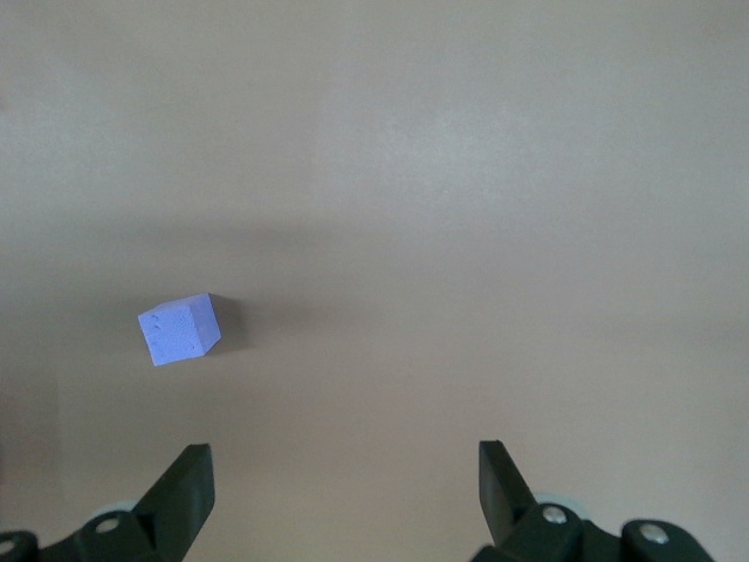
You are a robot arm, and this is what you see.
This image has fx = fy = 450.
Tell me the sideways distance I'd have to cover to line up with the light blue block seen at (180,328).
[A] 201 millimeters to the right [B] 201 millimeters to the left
B
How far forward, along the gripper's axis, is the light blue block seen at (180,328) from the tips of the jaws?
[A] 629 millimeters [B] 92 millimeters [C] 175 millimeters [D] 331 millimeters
D
